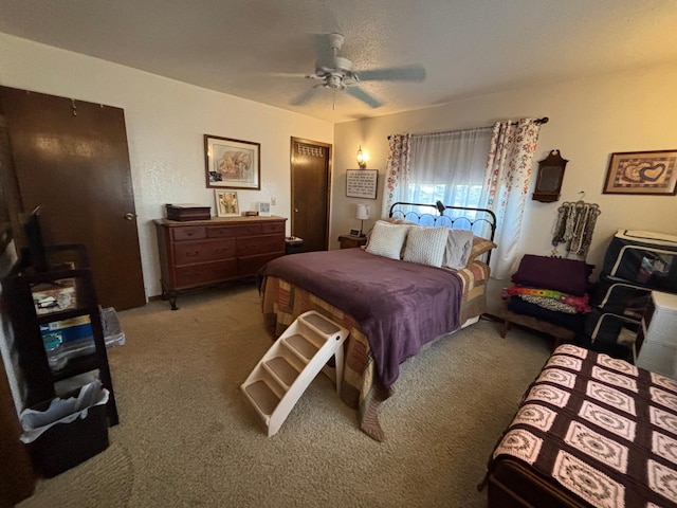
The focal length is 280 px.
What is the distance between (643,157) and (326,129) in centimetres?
376

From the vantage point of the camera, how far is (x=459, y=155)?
3281mm

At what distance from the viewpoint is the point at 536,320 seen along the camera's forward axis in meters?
2.54

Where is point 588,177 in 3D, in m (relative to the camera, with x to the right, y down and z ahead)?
(2.30, -0.70, 2.55)

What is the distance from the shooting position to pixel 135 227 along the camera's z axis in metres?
2.91

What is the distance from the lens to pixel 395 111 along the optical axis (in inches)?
150

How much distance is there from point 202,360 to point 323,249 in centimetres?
313

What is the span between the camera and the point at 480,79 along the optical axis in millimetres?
2623

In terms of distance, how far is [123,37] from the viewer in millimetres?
2115

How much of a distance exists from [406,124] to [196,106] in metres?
2.62

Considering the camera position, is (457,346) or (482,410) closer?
(482,410)

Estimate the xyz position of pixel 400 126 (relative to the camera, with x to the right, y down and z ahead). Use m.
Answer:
(0.85, -1.75, 3.82)

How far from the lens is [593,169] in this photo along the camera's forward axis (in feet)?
8.27

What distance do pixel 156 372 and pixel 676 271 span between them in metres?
3.76

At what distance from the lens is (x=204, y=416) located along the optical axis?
167 centimetres

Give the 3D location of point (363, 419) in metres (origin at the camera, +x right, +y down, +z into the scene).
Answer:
(0.14, 0.96, 1.61)

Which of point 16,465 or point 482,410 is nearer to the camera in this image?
point 16,465

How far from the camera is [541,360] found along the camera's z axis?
2395 mm

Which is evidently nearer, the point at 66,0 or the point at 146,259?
the point at 66,0

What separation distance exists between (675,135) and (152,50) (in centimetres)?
424

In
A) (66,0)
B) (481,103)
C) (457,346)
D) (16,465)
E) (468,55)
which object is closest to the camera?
(16,465)

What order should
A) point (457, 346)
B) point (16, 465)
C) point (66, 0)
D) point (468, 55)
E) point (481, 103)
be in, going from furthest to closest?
point (481, 103), point (457, 346), point (468, 55), point (66, 0), point (16, 465)

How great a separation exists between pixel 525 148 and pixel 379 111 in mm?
1905
